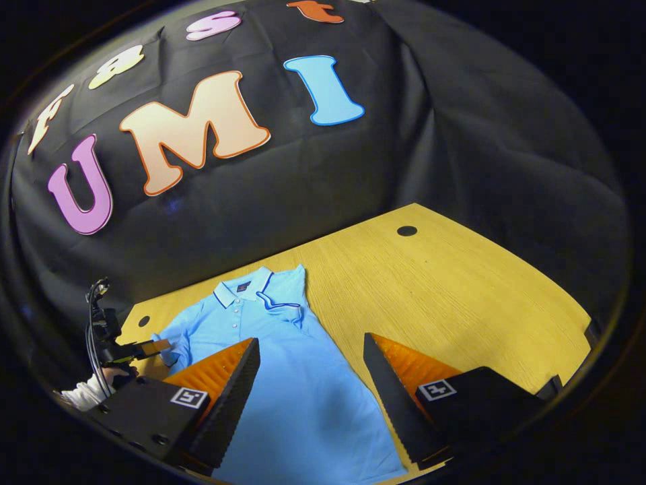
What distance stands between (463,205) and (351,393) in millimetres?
886

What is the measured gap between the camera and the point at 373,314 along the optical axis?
1.164 feet

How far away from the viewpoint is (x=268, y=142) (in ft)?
1.572

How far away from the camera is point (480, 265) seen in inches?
14.78

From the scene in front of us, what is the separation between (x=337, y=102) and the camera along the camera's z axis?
0.489 metres

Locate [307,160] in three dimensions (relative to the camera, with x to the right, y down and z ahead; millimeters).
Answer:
(-37, -247, 536)

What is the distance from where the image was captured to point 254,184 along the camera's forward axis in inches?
20.20

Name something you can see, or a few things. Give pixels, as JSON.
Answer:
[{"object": "white sleeve cuff", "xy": [82, 396]}]

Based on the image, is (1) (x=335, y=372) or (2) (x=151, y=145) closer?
(1) (x=335, y=372)

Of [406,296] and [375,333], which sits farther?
[406,296]

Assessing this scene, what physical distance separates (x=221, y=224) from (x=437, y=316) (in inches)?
21.66

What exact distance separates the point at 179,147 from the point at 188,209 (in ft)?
0.624

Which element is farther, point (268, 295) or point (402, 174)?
point (402, 174)

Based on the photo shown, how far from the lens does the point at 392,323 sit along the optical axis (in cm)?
32.8

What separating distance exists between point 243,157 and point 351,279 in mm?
419

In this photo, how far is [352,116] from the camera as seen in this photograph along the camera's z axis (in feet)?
1.711

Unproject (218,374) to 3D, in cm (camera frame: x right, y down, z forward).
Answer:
(-5.5, 8.1, 8.5)

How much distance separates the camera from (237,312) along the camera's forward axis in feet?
1.427
